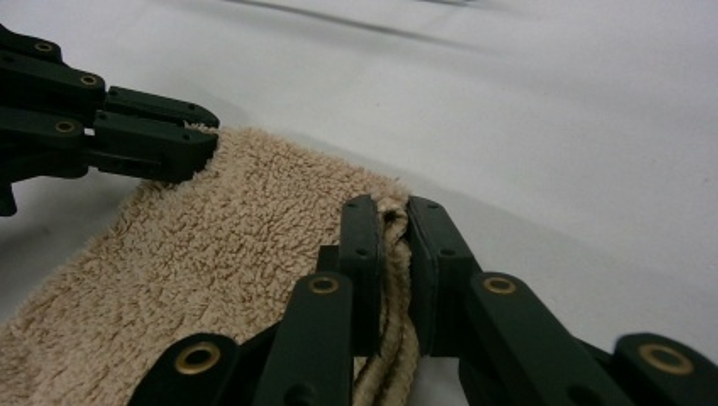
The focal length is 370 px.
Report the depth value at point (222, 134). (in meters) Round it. That's 0.14m.
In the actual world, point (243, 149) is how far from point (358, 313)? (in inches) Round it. My estimate is 3in.
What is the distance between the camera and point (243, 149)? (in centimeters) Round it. Roughly 13cm from the viewpoint.
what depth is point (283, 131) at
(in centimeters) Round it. Depth: 16cm.
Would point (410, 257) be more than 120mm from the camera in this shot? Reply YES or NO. NO
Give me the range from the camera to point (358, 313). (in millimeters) The depth is 71mm.
